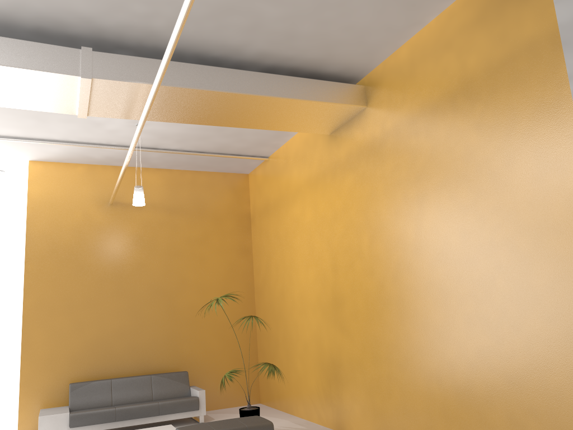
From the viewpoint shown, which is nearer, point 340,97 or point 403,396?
point 403,396

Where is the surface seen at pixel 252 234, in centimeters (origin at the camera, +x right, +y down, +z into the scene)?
(-68, 39, 995)

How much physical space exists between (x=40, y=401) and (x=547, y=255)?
768cm

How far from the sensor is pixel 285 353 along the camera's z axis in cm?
836

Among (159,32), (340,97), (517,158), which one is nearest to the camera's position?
(517,158)

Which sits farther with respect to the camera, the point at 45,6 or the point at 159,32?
the point at 159,32

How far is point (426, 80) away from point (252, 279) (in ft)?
18.7

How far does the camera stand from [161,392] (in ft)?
27.0

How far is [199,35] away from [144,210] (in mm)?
4737

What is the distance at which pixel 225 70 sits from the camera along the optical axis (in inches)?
219

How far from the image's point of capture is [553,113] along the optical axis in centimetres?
387

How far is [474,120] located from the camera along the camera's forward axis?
15.2ft

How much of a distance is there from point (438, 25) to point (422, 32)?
25 centimetres

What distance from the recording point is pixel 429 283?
5.14 metres

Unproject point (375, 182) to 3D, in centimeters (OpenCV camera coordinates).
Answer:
(109, -39, 608)

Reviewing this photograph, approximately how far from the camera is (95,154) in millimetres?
8534

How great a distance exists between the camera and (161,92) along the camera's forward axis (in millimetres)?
5367

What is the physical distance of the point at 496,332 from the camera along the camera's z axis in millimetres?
4330

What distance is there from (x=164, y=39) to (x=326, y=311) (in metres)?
4.17

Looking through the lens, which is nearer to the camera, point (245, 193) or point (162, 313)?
point (162, 313)

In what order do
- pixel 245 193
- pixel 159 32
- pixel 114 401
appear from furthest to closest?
1. pixel 245 193
2. pixel 114 401
3. pixel 159 32

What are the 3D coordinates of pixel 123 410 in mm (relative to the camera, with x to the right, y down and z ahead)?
(-2424, 2908, 7400)

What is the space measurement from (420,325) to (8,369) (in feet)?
22.1
